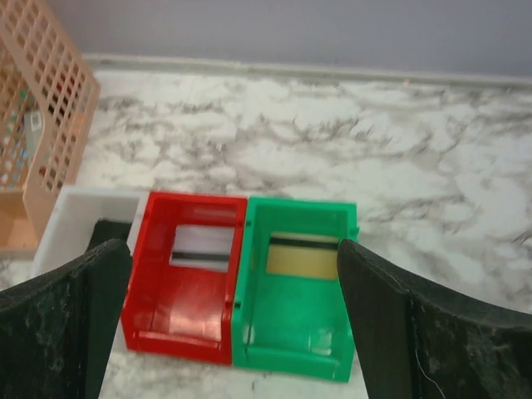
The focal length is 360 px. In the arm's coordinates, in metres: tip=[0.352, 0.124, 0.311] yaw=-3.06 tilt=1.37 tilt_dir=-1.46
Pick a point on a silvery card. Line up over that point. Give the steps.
Silvery card: pixel (202, 248)
Where the gripper would land: (279, 341)
Error right in the picture ≈ -0.094 m
Error up in the picture ≈ 0.115 m
Picture right, in the arm's axes = (cos(yaw), sin(yaw)) = (cos(-3.06), sin(-3.06)) = (-0.997, -0.082)
Picture up, in the arm's axes = (-sin(yaw), cos(yaw)) = (0.082, -0.997)
Move = error right * picture right + error up * picture up = -0.094 * (-0.997, -0.082) + 0.115 * (0.082, -0.997) = (0.103, -0.107) m
Target = tip + move = (0.352, 0.124) + (0.103, -0.107) = (0.455, 0.017) m
Distance to move = sqrt(0.103^2 + (-0.107)^2) = 0.149 m
Lined up before the move (within 0.02 m)? 0.149 >= 0.02, so no
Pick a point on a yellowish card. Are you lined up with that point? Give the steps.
Yellowish card: pixel (303, 257)
Where the gripper would land: (279, 341)
Error right in the picture ≈ 0.034 m
Error up in the picture ≈ 0.099 m
Picture right, in the arm's axes = (cos(yaw), sin(yaw)) = (cos(-3.06), sin(-3.06)) = (-0.997, -0.082)
Picture up, in the arm's axes = (-sin(yaw), cos(yaw)) = (0.082, -0.997)
Move = error right * picture right + error up * picture up = 0.034 * (-0.997, -0.082) + 0.099 * (0.082, -0.997) = (-0.026, -0.101) m
Target = tip + move = (0.352, 0.124) + (-0.026, -0.101) = (0.326, 0.023) m
Distance to move = sqrt((-0.026)^2 + (-0.101)^2) = 0.104 m
Lined up (within 0.02 m)? 0.104 >= 0.02, so no
